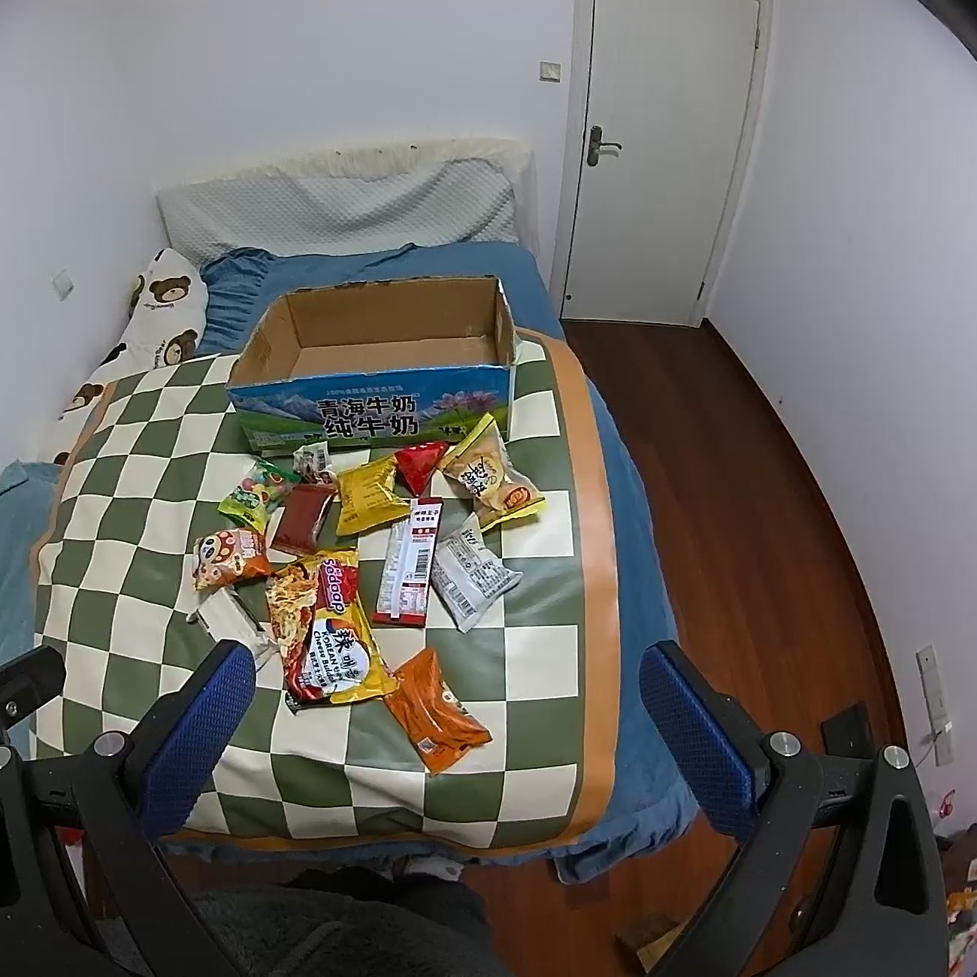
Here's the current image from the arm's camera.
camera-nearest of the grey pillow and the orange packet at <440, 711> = the orange packet
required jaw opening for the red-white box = 0.048 meters
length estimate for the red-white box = 0.131 meters
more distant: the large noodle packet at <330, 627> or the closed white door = the closed white door
